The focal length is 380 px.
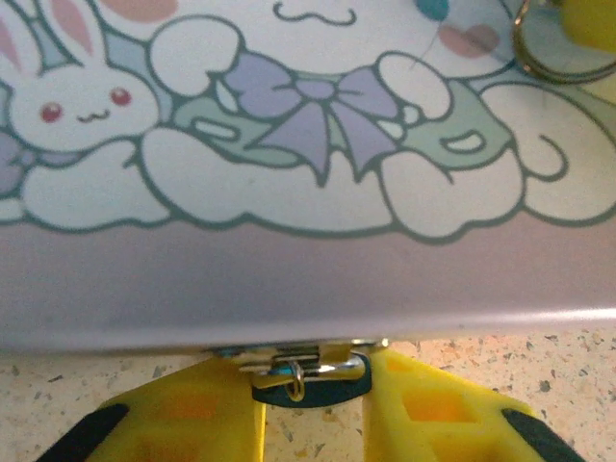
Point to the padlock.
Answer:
(322, 385)

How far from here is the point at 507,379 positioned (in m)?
0.112

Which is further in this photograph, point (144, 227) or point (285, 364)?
point (285, 364)

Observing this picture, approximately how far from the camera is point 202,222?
3.6cm

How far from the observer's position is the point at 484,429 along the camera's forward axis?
0.187 ft

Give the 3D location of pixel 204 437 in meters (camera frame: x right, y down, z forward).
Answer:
(-0.015, 0.031, 0.056)

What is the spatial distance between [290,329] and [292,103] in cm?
2.4

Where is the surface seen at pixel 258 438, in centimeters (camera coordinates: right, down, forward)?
(-1.1, 4.4, 7.9)

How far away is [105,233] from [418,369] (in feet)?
0.216

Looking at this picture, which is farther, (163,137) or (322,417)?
(322,417)

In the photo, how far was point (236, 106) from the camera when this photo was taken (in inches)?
1.59

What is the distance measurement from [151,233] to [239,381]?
4.6 cm

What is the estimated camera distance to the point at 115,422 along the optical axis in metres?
0.058

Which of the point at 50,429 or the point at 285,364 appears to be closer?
the point at 285,364

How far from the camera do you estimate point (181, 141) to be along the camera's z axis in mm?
39

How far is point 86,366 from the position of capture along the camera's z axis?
3.71 inches

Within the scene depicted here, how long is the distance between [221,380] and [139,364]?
0.037 metres

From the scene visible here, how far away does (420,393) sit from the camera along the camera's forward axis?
0.069 metres
